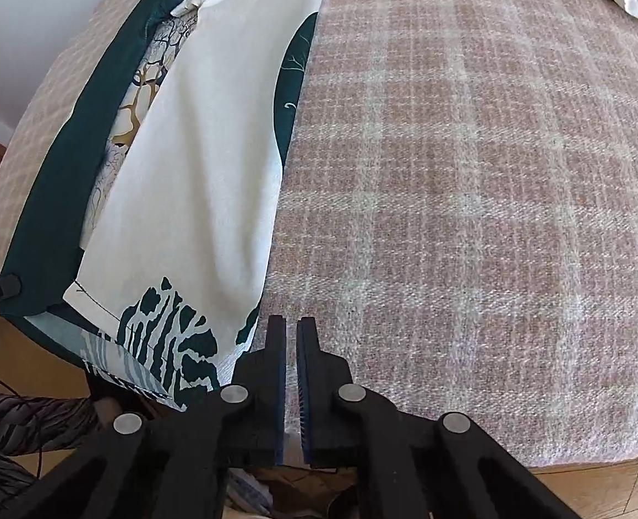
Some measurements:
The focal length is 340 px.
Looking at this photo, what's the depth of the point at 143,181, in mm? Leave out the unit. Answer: 206
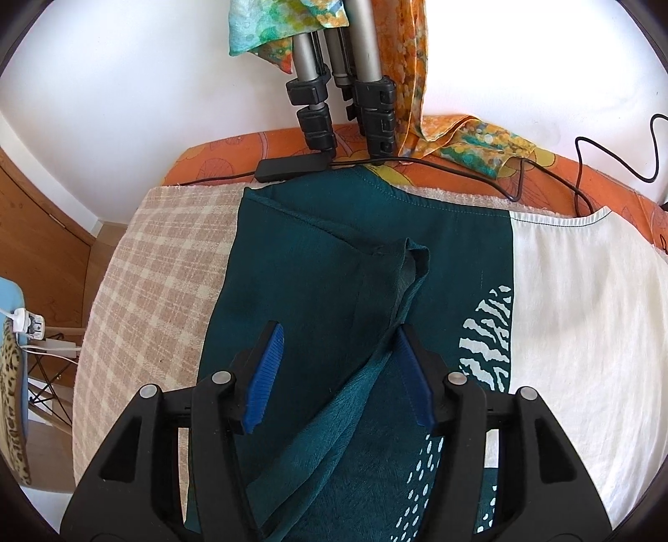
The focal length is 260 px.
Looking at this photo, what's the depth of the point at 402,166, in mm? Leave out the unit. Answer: 194
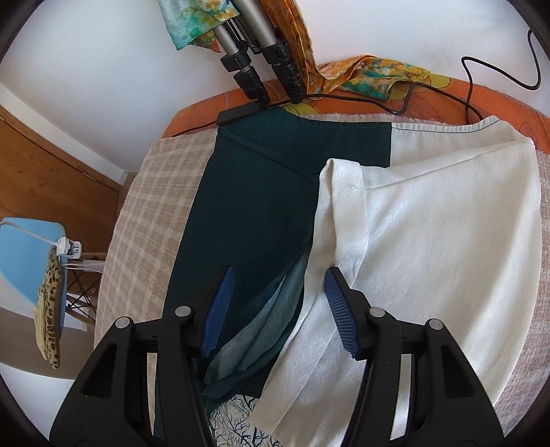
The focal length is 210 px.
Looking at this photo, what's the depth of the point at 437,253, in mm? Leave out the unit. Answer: 92
